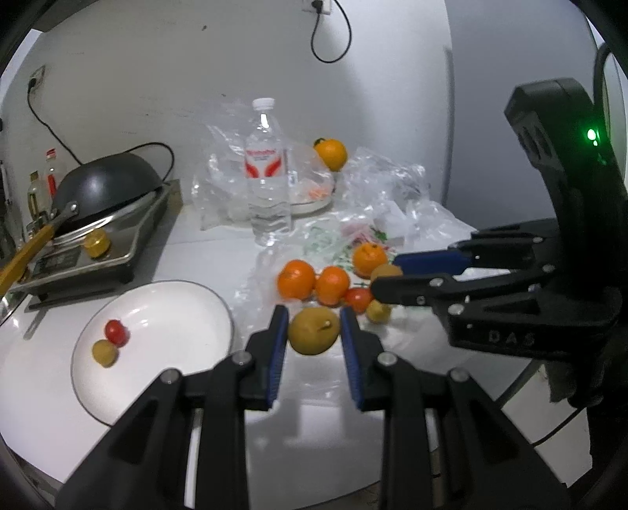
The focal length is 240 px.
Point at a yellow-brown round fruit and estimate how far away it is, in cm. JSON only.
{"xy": [313, 332], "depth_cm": 10.6}
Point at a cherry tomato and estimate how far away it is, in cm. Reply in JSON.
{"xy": [116, 332], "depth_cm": 16.9}
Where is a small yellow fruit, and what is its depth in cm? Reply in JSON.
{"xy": [378, 310], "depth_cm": 22.0}
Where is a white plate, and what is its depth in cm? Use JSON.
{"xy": [169, 314], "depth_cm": 22.2}
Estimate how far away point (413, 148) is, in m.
0.773
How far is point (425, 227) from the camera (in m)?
0.349
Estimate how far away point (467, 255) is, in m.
0.133
